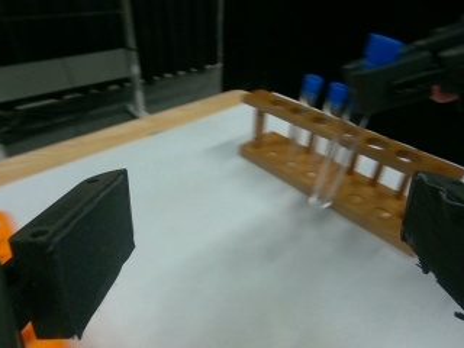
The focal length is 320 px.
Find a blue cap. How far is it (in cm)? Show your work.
Location: (383, 47)
Endpoints: (366, 48), (396, 59)
Span in pixels = √((396 − 366)² + (59 − 48)²) = 32 px
Physical span ≈ 1.7 cm
Distance from the camera = focal length × physical span ÷ span in pixels = 320 × 1.7 ÷ 32 = 17.0 cm
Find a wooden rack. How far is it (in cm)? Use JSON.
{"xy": [371, 202], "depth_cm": 33.8}
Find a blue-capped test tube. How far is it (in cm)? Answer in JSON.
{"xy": [313, 80], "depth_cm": 32.1}
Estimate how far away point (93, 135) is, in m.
0.496
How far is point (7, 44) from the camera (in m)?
1.596
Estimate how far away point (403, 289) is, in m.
0.267
